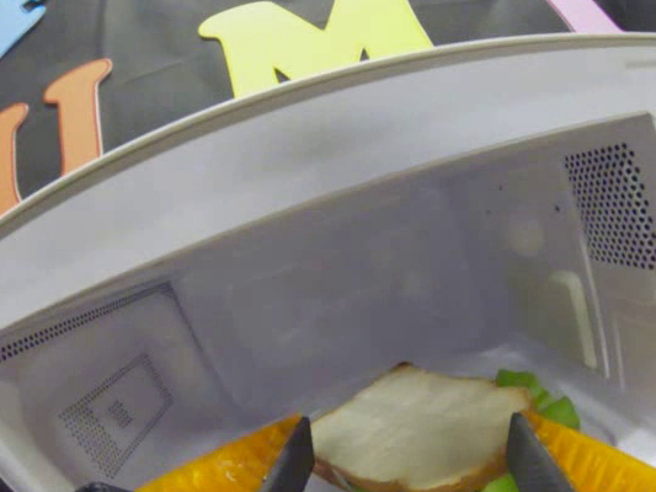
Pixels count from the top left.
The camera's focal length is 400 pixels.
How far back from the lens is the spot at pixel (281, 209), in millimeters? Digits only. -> 96
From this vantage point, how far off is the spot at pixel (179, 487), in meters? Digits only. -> 0.087
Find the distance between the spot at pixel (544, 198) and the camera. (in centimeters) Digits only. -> 19.8
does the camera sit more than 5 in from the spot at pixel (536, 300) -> yes
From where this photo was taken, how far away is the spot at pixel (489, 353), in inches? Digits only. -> 13.4
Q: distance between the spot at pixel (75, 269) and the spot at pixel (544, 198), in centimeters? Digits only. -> 22.3
